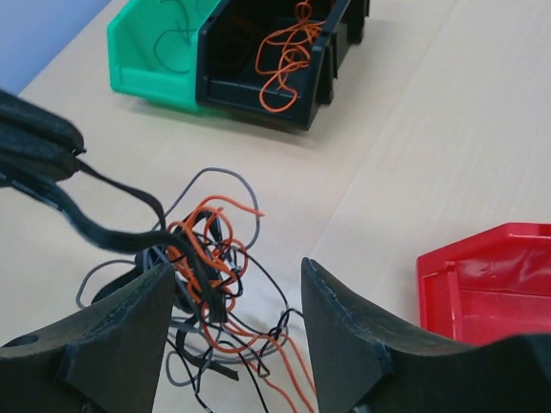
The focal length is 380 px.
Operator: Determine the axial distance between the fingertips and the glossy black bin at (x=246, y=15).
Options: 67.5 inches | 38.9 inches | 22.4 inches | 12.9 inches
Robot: 12.9 inches
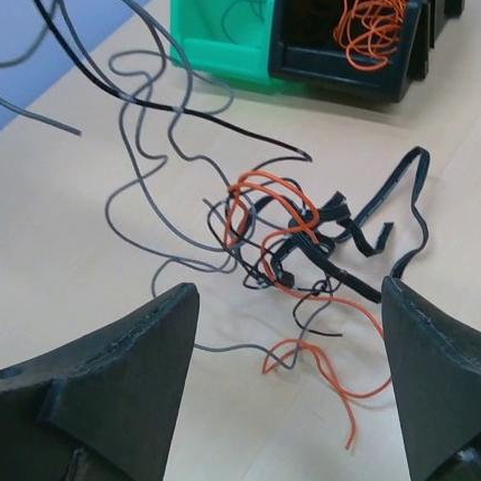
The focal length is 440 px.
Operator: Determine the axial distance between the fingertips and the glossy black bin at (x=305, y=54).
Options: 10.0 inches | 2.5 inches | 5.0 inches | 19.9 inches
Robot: 10.0 inches
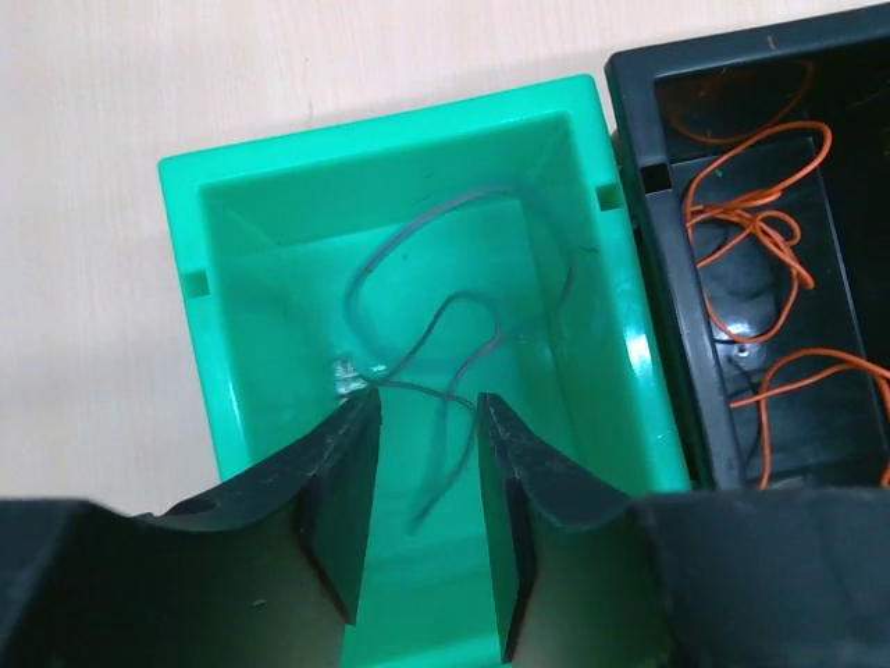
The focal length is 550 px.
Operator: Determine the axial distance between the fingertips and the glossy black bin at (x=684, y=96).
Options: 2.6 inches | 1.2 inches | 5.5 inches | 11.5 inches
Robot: 2.6 inches
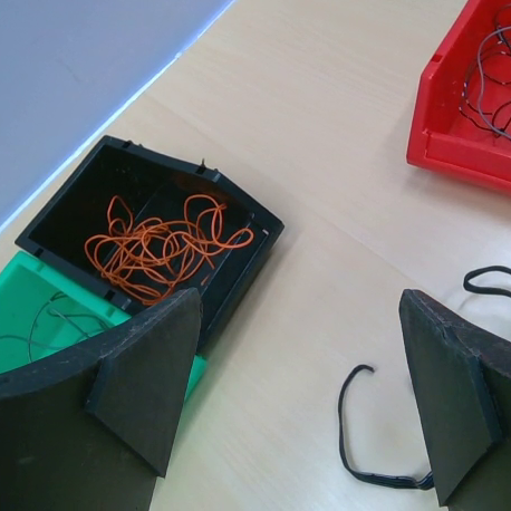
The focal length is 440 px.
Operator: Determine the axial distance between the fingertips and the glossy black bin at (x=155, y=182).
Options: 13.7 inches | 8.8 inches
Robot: 8.8 inches
